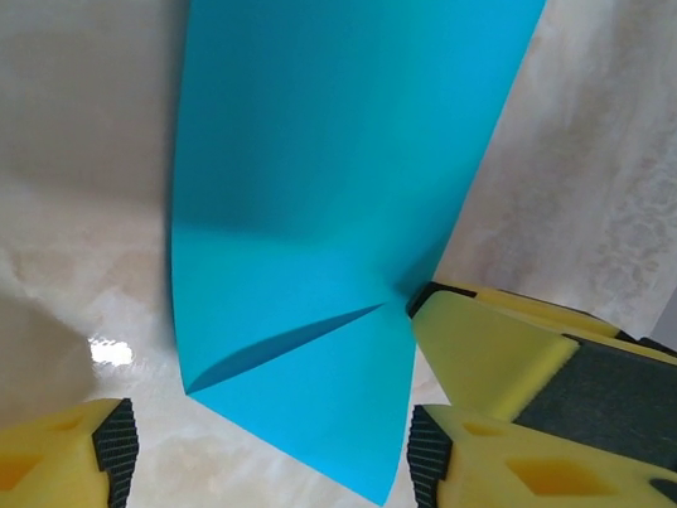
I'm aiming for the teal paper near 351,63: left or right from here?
Right

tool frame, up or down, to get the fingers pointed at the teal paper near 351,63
Up

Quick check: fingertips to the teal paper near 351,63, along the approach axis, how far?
4.3 cm

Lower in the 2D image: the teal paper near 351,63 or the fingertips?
The fingertips

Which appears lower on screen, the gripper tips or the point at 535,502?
The point at 535,502

